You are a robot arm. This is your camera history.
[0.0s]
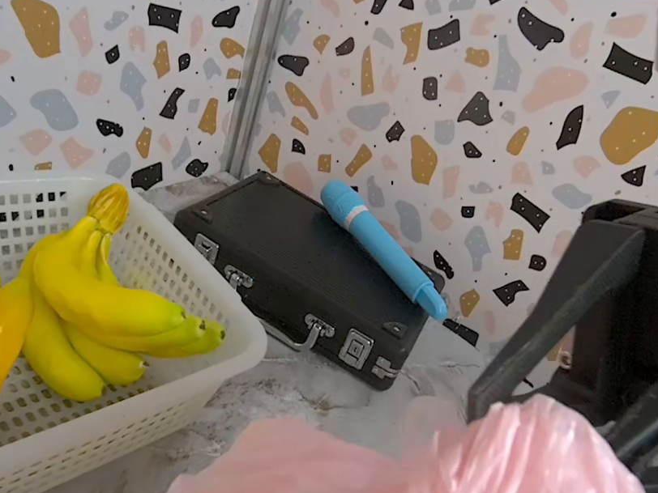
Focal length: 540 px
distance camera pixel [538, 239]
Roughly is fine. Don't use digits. seventy-two centimetres
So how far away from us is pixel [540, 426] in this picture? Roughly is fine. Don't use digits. eleven centimetres
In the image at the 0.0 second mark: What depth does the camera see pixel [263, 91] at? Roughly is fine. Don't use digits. eighty-six centimetres
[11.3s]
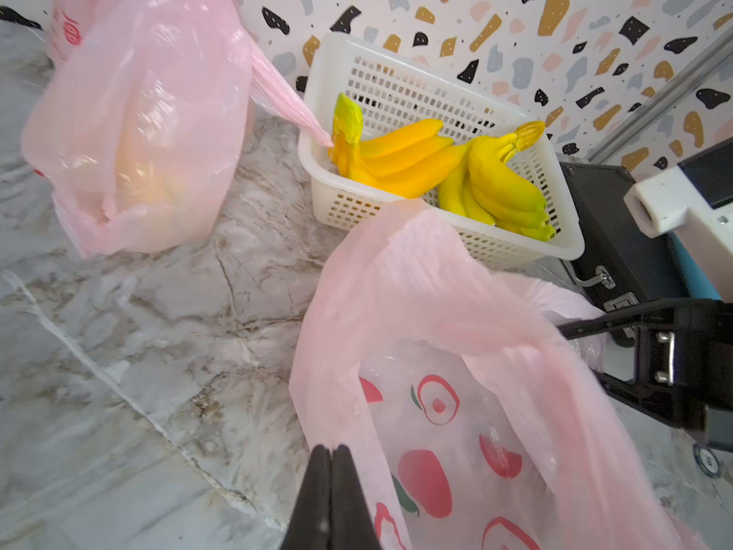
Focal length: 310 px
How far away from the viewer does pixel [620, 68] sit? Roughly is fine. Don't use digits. sixty-one centimetres
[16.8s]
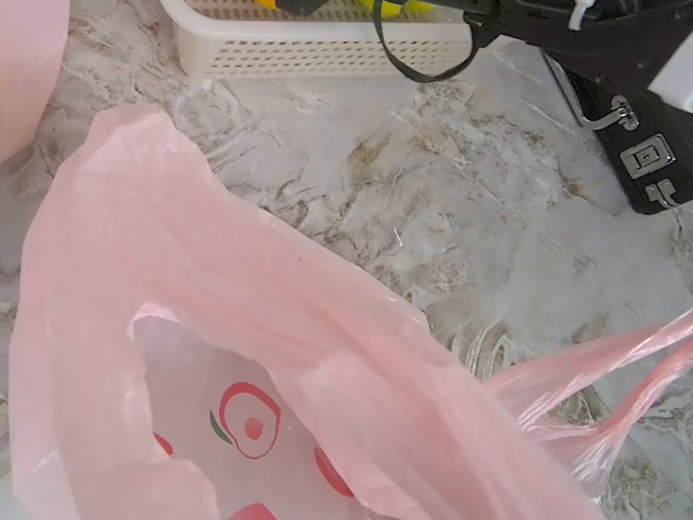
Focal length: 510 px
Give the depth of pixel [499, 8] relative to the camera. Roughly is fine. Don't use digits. twenty-nine centimetres
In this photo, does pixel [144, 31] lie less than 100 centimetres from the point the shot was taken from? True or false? true
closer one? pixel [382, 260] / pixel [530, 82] pixel [382, 260]
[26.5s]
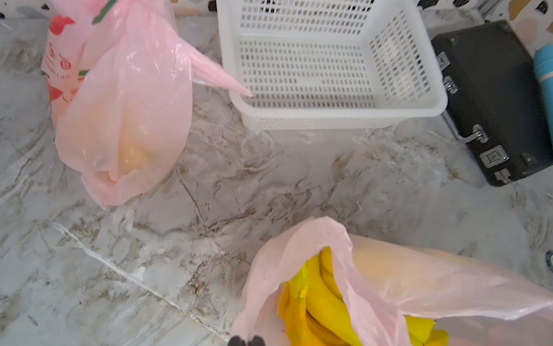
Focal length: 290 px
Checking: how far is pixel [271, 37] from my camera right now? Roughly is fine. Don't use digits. fifty-seven centimetres
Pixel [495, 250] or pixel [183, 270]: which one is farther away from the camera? pixel [495, 250]
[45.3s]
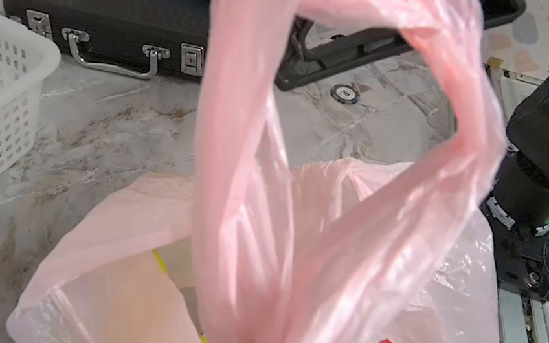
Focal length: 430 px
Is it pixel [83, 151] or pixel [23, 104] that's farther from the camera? pixel [83, 151]
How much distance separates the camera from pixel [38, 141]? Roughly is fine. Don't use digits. forty-six centimetres
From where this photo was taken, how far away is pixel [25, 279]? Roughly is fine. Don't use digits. thirty-six centimetres
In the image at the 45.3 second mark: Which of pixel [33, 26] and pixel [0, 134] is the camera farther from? pixel [33, 26]
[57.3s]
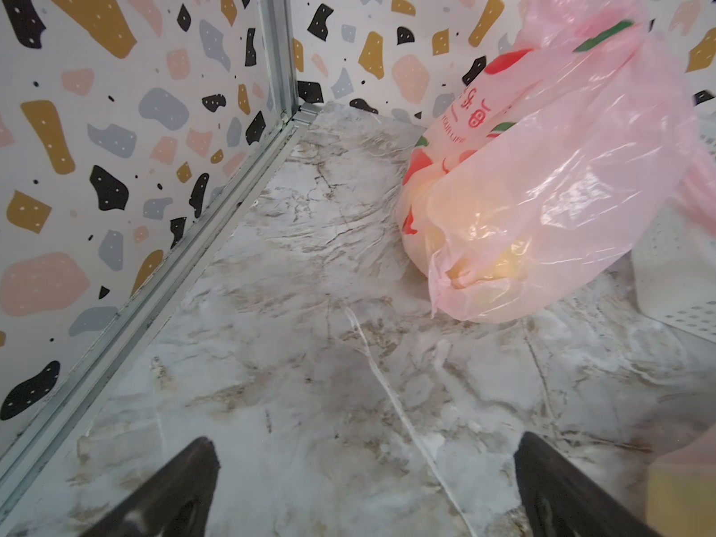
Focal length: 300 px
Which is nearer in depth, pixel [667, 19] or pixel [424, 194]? pixel [424, 194]
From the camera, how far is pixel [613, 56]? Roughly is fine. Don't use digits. nineteen centimetres
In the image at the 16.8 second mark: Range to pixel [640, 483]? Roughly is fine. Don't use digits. fifty-three centimetres
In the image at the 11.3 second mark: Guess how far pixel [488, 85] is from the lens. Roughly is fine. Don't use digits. fifty-nine centimetres
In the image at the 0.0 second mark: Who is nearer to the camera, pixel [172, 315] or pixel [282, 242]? pixel [172, 315]
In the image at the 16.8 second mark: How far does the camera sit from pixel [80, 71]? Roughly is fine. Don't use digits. thirty-seven centimetres
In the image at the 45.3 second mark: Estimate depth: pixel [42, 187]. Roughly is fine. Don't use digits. forty-two centimetres
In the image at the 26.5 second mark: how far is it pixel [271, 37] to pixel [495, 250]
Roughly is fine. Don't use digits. fifty-four centimetres
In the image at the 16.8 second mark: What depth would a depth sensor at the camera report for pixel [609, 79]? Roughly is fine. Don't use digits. twenty-eight centimetres
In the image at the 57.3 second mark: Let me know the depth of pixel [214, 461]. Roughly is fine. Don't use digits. nine centimetres
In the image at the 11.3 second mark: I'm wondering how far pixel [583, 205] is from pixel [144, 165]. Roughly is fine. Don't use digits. sixty centimetres
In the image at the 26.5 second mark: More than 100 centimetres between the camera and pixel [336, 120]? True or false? false
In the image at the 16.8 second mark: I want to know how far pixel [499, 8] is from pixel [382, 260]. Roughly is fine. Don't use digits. twenty-one centimetres
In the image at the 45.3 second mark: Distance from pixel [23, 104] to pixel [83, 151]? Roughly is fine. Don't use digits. eight centimetres
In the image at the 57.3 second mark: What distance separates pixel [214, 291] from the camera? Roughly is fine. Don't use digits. thirty centimetres
